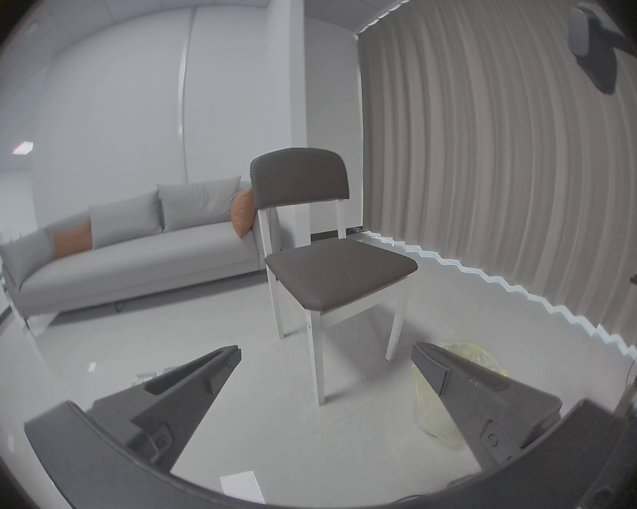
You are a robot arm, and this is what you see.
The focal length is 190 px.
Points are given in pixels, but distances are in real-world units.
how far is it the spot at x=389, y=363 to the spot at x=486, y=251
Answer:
About 130.0 centimeters.
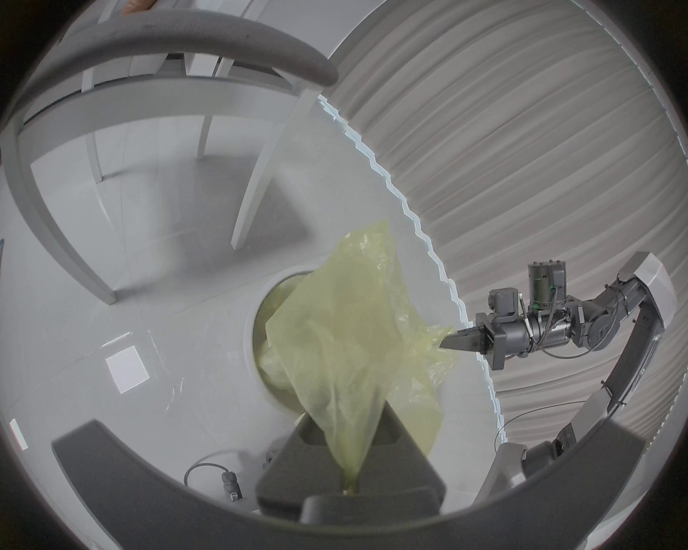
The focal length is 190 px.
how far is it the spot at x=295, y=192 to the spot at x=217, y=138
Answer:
About 39.5 centimeters.
